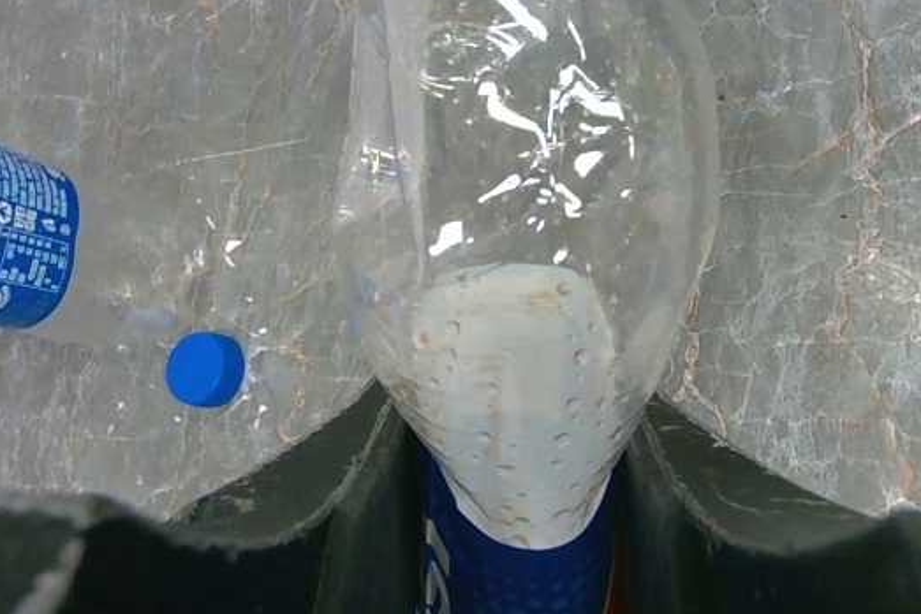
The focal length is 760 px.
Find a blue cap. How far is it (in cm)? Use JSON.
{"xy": [206, 359], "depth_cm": 30.1}
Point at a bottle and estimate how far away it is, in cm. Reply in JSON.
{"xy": [529, 192], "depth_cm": 8.3}
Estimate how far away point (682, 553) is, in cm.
7.2
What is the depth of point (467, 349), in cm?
8.3
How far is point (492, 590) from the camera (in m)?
0.10
